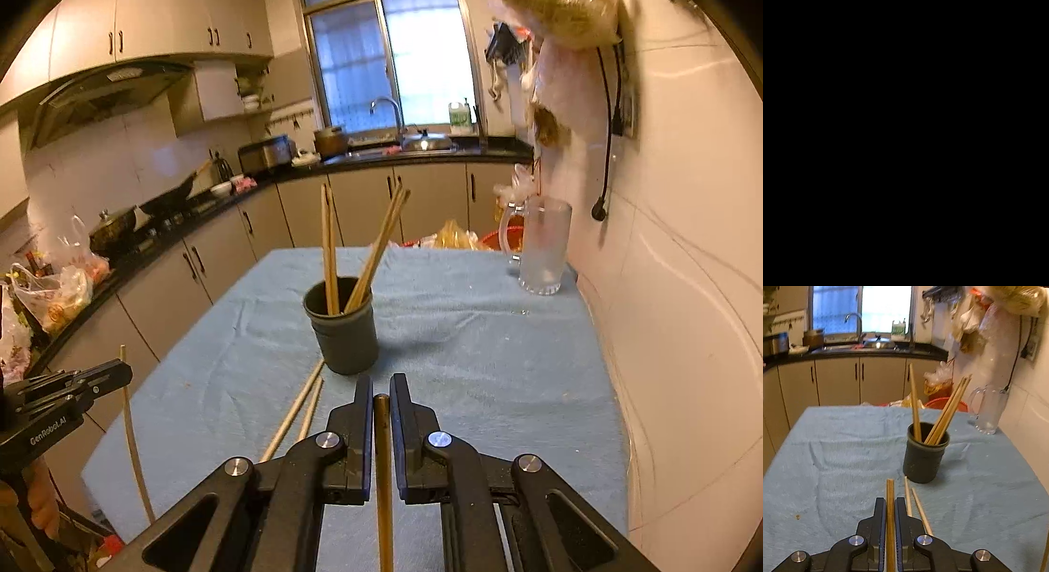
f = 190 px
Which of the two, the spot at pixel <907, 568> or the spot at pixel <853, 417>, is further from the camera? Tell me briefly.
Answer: The spot at pixel <853, 417>.
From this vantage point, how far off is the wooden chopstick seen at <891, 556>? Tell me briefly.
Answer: Maybe 10.3 centimetres.
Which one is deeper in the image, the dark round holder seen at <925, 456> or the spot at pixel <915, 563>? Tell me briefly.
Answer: The dark round holder seen at <925, 456>, I'd say.
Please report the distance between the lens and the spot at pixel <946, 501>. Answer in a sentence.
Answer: I'd say 33.8 centimetres.
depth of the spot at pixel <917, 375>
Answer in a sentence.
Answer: Its depth is about 151.2 centimetres.
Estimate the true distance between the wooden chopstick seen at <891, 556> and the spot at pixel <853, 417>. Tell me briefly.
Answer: Around 50.9 centimetres.
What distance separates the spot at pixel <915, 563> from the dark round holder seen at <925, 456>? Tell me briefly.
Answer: Close to 27.2 centimetres.
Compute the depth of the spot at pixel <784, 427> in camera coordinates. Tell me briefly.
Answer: Estimated at 147.6 centimetres.
